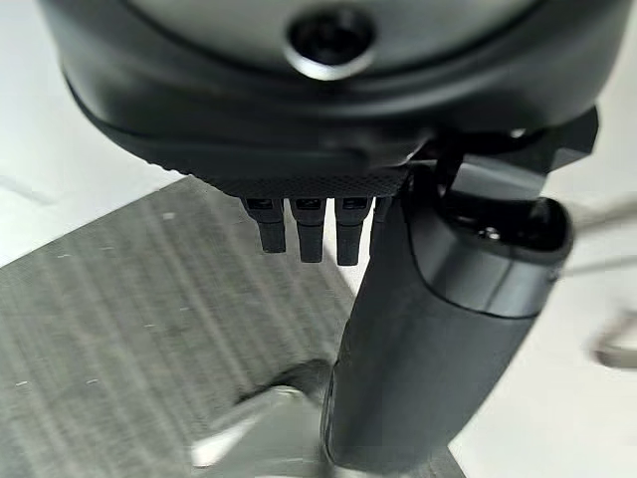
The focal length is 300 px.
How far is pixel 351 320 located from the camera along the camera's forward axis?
7.5 cm

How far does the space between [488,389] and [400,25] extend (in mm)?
68

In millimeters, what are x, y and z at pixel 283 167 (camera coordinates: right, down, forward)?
(-10, -17, 63)

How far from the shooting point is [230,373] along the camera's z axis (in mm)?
514

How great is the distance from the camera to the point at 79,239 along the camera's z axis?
514mm

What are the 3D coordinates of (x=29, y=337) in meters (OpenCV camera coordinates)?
(-0.500, 0.142, 0.485)

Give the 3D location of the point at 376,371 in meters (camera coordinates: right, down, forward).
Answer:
(0.010, 0.027, 0.066)

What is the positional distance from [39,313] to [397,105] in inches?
26.73

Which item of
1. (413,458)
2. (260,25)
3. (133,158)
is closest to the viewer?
(260,25)

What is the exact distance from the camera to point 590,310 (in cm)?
14.9

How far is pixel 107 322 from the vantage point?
0.50 metres

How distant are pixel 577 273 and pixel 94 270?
25.26 inches

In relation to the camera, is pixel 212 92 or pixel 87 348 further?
pixel 87 348

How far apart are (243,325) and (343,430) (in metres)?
0.48

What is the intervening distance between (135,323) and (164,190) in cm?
23.6

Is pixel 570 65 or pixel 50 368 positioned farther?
pixel 50 368

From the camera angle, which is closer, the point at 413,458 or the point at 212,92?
the point at 212,92

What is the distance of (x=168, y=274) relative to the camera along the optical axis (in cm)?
52.2

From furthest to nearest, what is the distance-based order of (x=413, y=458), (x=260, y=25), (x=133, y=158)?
(x=133, y=158), (x=413, y=458), (x=260, y=25)

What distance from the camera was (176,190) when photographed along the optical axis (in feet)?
1.78

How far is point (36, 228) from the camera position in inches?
18.30

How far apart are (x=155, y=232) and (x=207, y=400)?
0.30 meters

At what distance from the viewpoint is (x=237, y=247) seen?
54.4 centimetres
